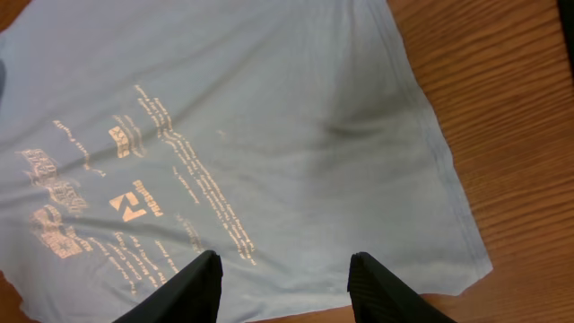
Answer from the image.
**Question:** So how far is the spot at column 304, row 92 from the spot at column 69, row 212 (centimeters)? No need to be exact.
**Answer:** 38 centimetres.

**Question:** So how far is the spot at column 427, row 80 from the spot at column 232, row 109 (centimeters)? No need to be exact.
**Answer:** 19 centimetres.

**Question:** So how far is the spot at column 406, row 59 from the spot at column 360, row 178 (centimeters)? No need to be exact.
**Answer:** 12 centimetres.

**Question:** Say which is more distant from the camera: the spot at column 406, row 59 or the spot at column 232, row 109.
**Answer:** The spot at column 232, row 109.

**Question:** Depth of the spot at column 427, row 80 from the viewer (centimeters)? No need to be exact.
**Answer:** 27 centimetres.

